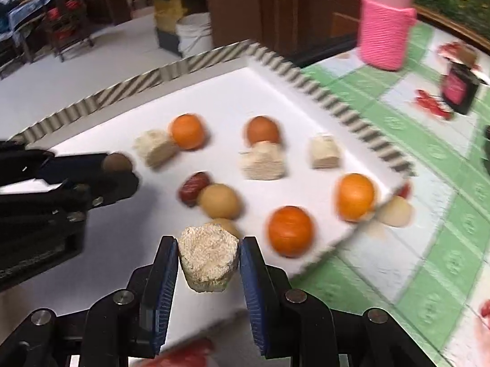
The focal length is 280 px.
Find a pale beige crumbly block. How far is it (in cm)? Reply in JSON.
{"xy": [208, 261], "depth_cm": 11.0}
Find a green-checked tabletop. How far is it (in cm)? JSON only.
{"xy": [425, 269], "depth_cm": 14.6}
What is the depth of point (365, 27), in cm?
30.8
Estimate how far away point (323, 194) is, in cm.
19.6
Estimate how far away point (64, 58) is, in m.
2.567
